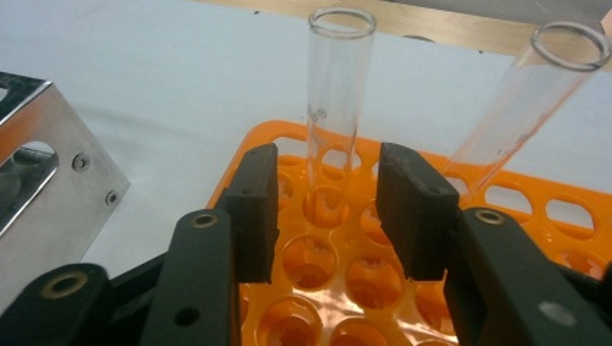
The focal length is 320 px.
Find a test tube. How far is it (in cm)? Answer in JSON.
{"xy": [566, 54], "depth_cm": 6.7}
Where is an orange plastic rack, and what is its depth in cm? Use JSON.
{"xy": [338, 300], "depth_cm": 10.0}
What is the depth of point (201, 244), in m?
0.063
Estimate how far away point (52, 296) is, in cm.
5.3
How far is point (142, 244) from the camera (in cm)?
16.1
